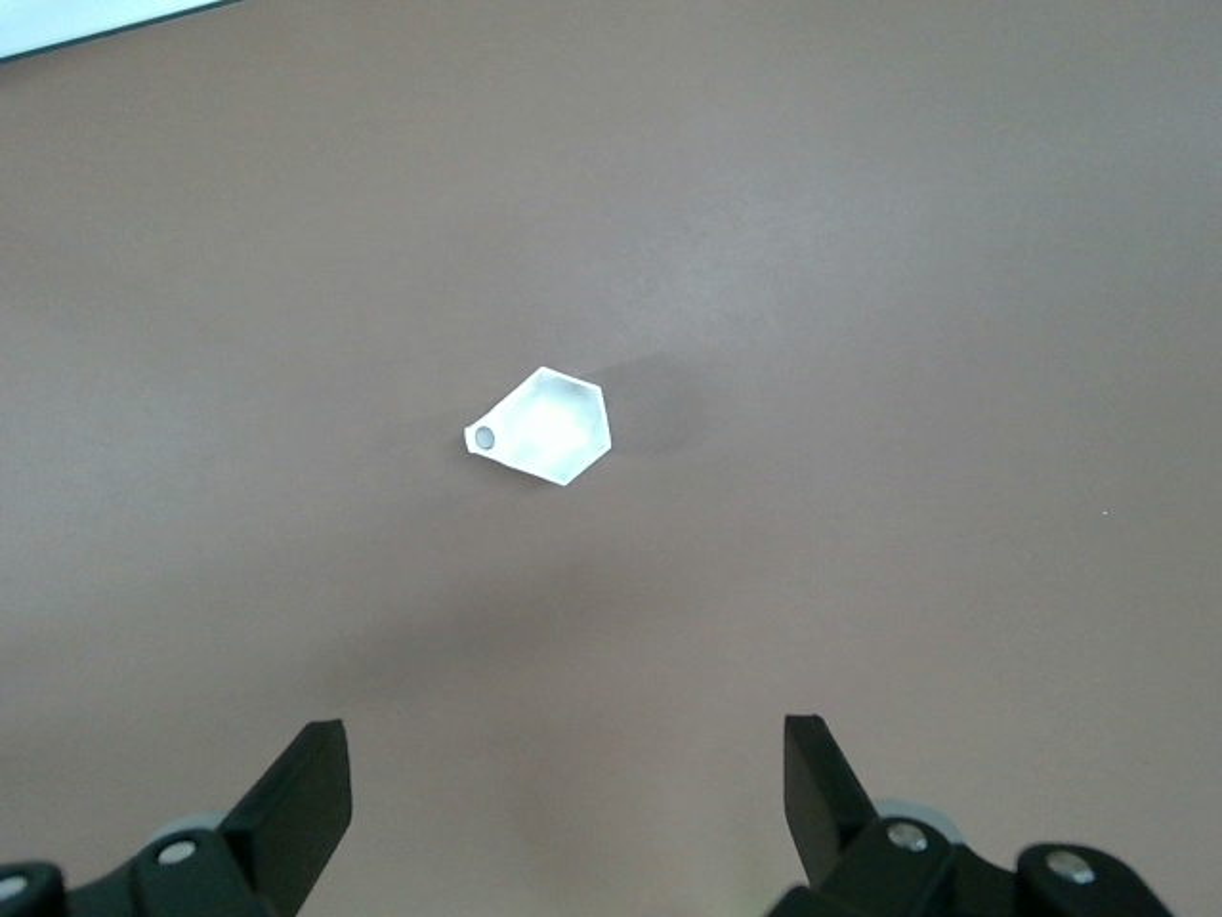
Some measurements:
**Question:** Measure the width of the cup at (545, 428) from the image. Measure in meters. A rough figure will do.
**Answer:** 0.10 meters

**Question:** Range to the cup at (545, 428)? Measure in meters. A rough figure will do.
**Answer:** 0.63 meters

